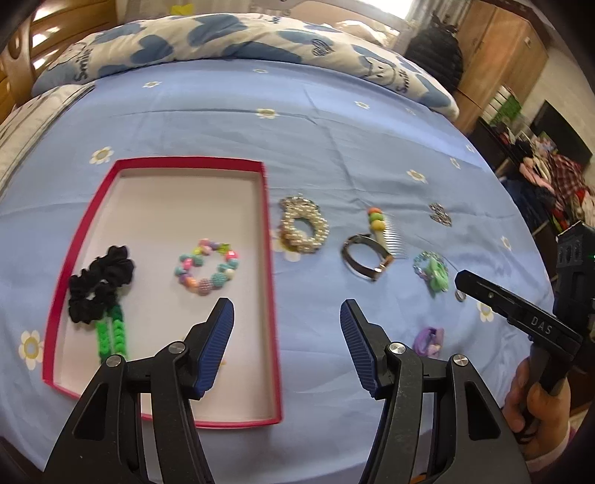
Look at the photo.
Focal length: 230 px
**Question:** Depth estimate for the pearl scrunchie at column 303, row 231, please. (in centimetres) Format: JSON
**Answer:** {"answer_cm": 27.1}

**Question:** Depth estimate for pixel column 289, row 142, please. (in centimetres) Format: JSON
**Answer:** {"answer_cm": 36.4}

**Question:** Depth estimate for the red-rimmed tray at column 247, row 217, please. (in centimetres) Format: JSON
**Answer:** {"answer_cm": 26.2}

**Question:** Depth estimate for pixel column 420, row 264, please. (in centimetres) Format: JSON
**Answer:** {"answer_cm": 28.4}

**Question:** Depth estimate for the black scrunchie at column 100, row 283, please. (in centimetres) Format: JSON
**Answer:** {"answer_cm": 14.7}

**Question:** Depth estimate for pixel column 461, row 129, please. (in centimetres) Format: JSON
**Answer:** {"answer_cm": 147.2}

